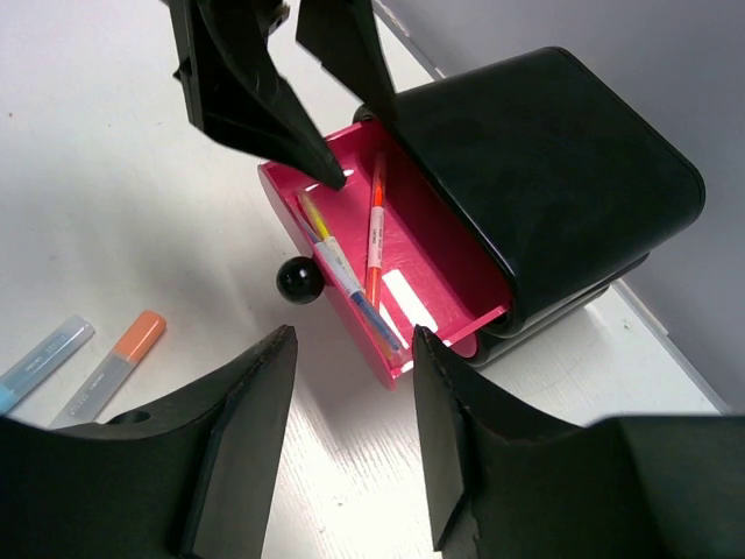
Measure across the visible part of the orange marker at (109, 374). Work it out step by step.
True span ≈ 2.3 cm
Endpoints: (97, 365), (120, 383)
Span in the image = √((120 - 97)² + (383 - 365)²) = 29 px
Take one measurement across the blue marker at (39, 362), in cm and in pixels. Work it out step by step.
True span ≈ 2.3 cm
Endpoints: (30, 352), (49, 374)
Span in the image = √((49 - 30)² + (374 - 352)²) = 29 px
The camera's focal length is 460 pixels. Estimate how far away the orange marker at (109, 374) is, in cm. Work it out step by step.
Depth = focal length × true span / span in the image = 460 × 2.3 / 29 = 36.5 cm
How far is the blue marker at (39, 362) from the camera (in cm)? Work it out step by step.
Depth = focal length × true span / span in the image = 460 × 2.3 / 29 = 36.5 cm
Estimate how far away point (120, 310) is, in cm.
40.6
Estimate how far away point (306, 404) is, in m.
0.391
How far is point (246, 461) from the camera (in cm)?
9.1
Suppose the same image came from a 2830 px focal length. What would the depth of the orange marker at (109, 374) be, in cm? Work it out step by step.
Depth = focal length × true span / span in the image = 2830 × 2.3 / 29 = 224.4 cm
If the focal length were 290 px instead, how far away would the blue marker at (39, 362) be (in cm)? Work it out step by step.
Depth = focal length × true span / span in the image = 290 × 2.3 / 29 = 23.0 cm
